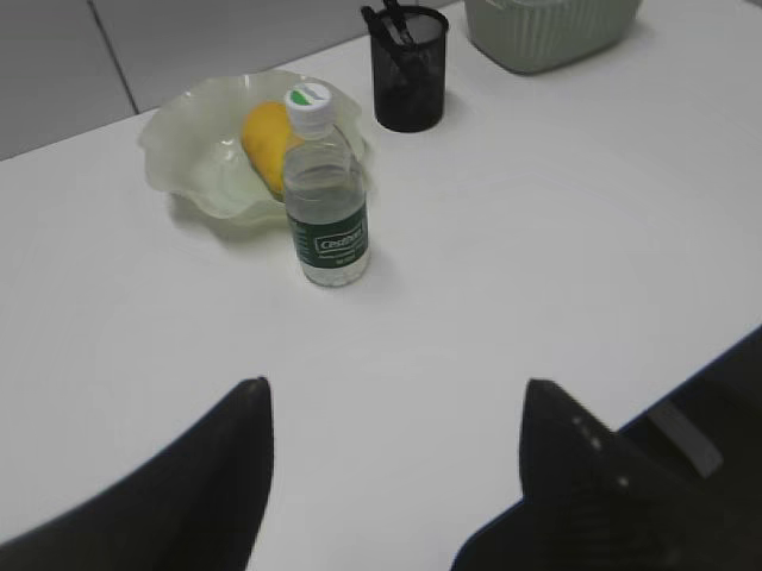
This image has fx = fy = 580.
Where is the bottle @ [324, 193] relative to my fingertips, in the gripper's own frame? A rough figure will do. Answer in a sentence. Go 0.05 m left, 0.03 m down and 0.31 m forward.
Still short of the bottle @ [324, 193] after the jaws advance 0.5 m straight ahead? No.
